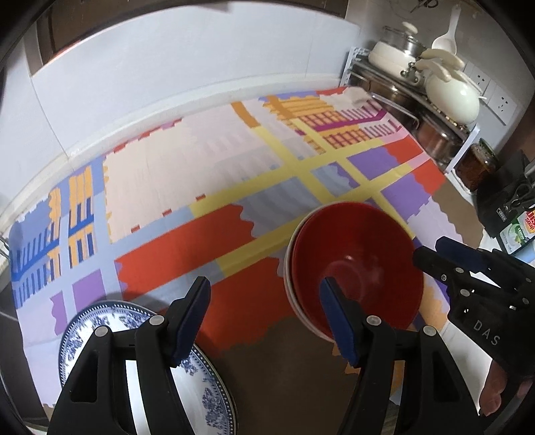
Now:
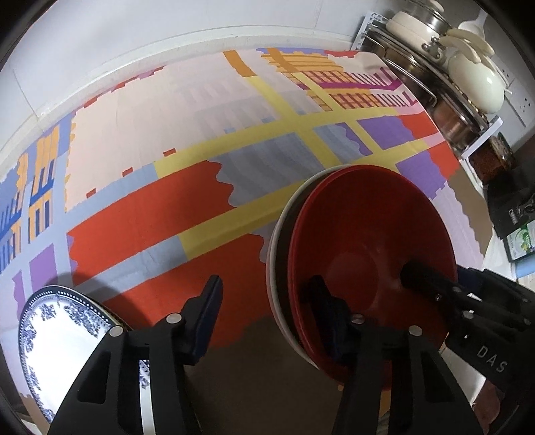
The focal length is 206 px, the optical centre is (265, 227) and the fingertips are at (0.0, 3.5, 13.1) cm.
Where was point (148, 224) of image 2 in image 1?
[188, 253]
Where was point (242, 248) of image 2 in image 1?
[263, 267]
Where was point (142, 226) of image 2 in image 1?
[183, 255]
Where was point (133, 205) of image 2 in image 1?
[175, 239]
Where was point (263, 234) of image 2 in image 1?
[278, 256]
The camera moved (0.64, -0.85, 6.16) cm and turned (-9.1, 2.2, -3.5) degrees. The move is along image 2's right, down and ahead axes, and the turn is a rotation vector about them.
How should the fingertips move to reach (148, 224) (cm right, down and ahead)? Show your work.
In image 1: (188, 253)
Lens distortion: too large to triangulate
Depth ≈ 15.7 cm
Right of the camera ≈ -10.1 cm
Down from the camera ≈ -0.3 cm
From the fingertips = (right, down, depth) - fingertips = (-10.1, -0.3, 15.7) - (0.0, 3.5, 13.1) = (-10.1, -3.8, 2.6) cm
Between the fingers? no
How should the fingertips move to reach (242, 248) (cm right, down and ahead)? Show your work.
In image 1: (263, 267)
Lens distortion: too large to triangulate
Depth ≈ 16.2 cm
Right of the camera = (x - centre x) * depth / focal length = (242 - 265) * 16.2 / 206 = -1.8 cm
Down from the camera = (y - centre y) * depth / focal length = (248 - 227) * 16.2 / 206 = 1.7 cm
From the fingertips = (right, down, depth) - fingertips = (-1.8, 1.7, 16.2) - (0.0, 3.5, 13.1) = (-1.8, -1.8, 3.1) cm
Between the fingers? no
